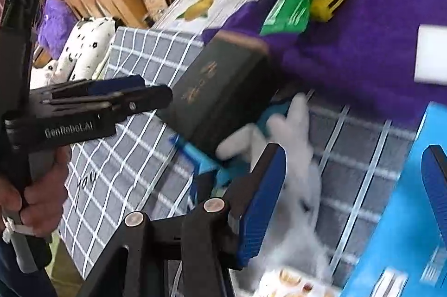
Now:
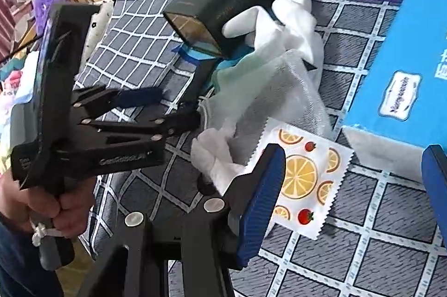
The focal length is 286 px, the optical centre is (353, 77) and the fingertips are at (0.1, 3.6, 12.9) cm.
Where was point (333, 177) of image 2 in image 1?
out of view
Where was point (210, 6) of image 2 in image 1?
[202, 124]
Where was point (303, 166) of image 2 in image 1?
out of view
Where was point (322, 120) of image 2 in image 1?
[320, 265]
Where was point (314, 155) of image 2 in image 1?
[312, 295]
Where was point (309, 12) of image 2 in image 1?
[306, 139]
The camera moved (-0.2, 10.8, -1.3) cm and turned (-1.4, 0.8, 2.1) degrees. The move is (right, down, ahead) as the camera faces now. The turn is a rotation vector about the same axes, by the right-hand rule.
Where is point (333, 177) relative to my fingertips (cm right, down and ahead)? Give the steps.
In image 1: out of view, so can't triangulate
Estimated depth ≈ 17.3 cm
Right of the camera ≈ -1.3 cm
Down from the camera ≈ 6.4 cm
From the fingertips = (right, down, depth) − fingertips = (-1.3, 6.4, 17.3) − (0.1, 3.6, 12.9) = (-1.4, 2.8, 4.4) cm
If I closed now, would that point be between the fingertips? no
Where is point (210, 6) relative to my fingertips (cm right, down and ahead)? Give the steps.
In image 1: (202, 124)
Lens distortion: too large to triangulate
Estimated depth ≈ 22.9 cm
Right of the camera ≈ -12.9 cm
Down from the camera ≈ -6.4 cm
From the fingertips = (right, down, depth) − fingertips = (-12.9, -6.4, 22.9) − (0.1, 3.6, 12.9) = (-13.0, -10.0, 10.0) cm
If I closed now, would that point be between the fingertips? no
